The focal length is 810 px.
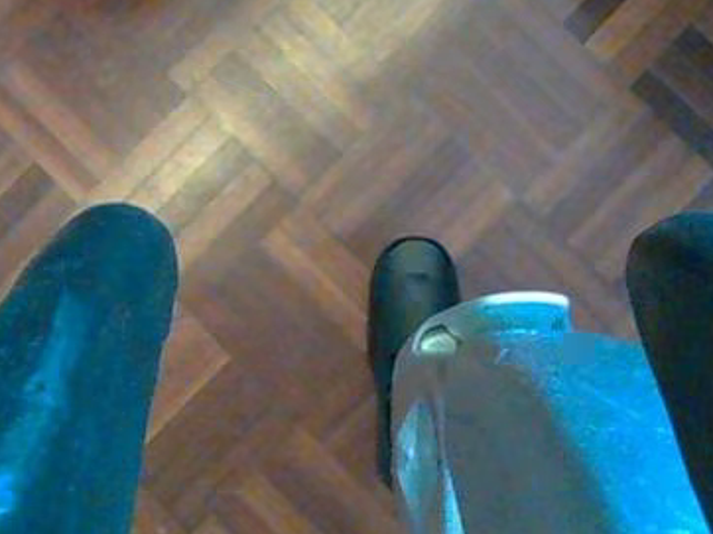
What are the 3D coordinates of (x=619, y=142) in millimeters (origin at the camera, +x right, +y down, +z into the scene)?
(209, -99, 628)

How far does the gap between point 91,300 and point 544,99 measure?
23.48 inches

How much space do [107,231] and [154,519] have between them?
0.602 metres

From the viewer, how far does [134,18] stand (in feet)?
2.060

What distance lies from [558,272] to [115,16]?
1.350 ft

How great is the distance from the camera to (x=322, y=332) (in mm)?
633

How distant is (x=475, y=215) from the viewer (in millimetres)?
630

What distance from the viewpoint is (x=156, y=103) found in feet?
2.064

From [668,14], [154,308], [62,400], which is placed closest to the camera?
[62,400]

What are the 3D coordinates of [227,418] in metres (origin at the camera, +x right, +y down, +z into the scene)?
(-0.102, 0.119, 0.636)

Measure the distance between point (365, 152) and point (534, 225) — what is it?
0.146 meters

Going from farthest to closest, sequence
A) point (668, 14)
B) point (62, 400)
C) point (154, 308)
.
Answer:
point (668, 14) > point (154, 308) > point (62, 400)

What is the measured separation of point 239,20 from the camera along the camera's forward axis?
2.058 feet

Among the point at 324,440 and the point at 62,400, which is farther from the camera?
the point at 324,440

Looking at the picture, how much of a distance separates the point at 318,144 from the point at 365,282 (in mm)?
116

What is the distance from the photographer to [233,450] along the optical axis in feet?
2.089

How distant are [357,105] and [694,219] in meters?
0.549

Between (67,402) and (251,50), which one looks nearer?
(67,402)

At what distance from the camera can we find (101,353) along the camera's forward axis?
0.070 m

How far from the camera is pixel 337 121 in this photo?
62.9 centimetres

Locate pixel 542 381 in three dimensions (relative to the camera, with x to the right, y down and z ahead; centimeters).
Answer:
(4.3, 2.6, 18.6)

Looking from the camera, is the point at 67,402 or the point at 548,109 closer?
the point at 67,402

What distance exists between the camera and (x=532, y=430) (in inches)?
6.92
